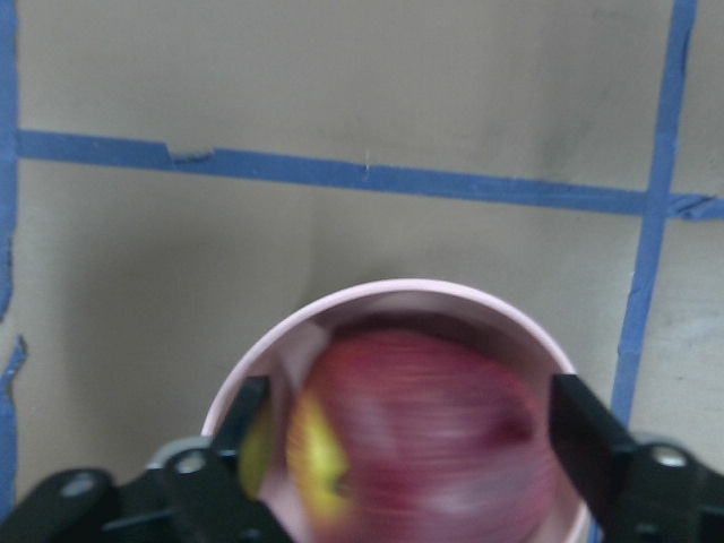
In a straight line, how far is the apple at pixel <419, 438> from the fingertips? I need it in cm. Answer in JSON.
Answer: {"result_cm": 1.2}
